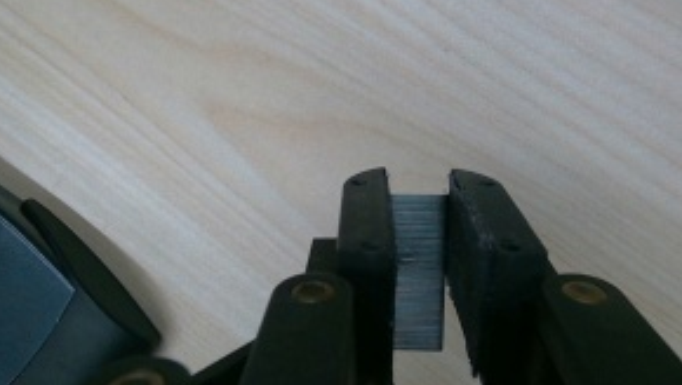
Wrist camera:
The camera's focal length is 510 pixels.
Q1. which is nearer, point (596, 127) or point (88, 97)
Reply in plain English.
A1. Point (596, 127) sits closer.

Q2. What's the distance from my viewpoint to point (219, 275) in mm? Roughly is fine. Reply in plain English.
A2. Looks like 165 millimetres.

Q3. Compute the norm of the vector from point (88, 97) to point (499, 34). I need it in mm. Roughly is fine. Reply in plain English.
A3. I'd say 134 millimetres.

Q4. what is distance of point (535, 224) to the camera
I need it in mm. Roughly is fine. Reply in plain English.
A4. Around 149 millimetres.

Q5. Estimate the distance from the camera to point (203, 313). I need it in mm. Roughly is fine. Reply in plain English.
A5. Approximately 166 millimetres.

